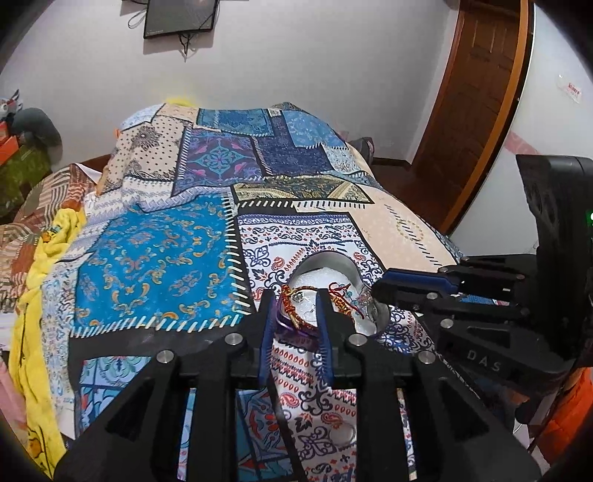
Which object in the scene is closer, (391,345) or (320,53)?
(391,345)

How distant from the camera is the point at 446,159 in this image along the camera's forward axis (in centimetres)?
157.7

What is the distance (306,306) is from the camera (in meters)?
0.190

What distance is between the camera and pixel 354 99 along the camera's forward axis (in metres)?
1.451

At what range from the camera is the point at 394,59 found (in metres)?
1.241

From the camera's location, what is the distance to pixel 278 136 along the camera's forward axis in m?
0.671

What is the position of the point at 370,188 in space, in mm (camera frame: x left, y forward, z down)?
(-156, 457, -107)

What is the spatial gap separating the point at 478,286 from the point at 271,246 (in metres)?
0.212

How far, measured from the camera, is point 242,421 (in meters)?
0.129

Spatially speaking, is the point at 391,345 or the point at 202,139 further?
the point at 202,139

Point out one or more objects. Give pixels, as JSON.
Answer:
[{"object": "yellow cloth", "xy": [33, 282]}, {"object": "wooden door", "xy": [478, 96]}]

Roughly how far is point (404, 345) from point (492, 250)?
1.124m

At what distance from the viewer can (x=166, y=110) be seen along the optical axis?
0.558 m

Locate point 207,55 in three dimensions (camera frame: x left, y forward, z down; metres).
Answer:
(0.513, 0.912, -1.045)

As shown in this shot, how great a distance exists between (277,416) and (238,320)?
0.094 meters

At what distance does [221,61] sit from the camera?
0.973 m

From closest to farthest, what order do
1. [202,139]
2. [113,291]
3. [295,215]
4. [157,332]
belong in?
1. [157,332]
2. [113,291]
3. [295,215]
4. [202,139]

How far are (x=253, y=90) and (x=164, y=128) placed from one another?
949 millimetres
